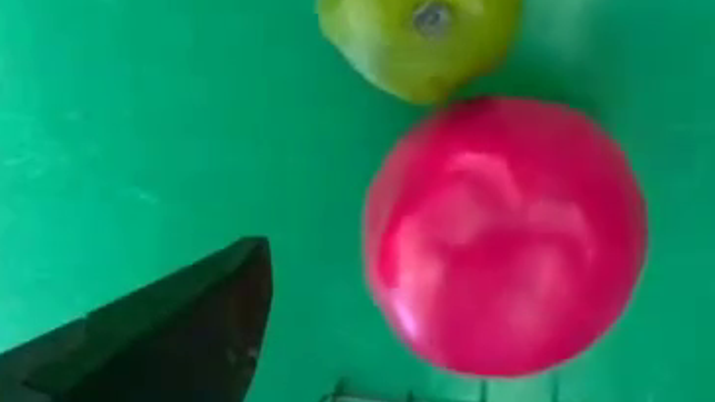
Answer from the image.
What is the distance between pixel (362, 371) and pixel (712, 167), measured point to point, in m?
0.125 meters
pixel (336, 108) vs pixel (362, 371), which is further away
pixel (362, 371)
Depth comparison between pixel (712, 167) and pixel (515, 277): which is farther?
pixel (712, 167)
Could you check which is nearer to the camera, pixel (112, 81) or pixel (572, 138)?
pixel (572, 138)
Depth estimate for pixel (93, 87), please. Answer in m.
0.181 meters
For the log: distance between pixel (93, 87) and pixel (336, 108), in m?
0.066 meters
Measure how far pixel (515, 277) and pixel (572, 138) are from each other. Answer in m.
0.033 meters
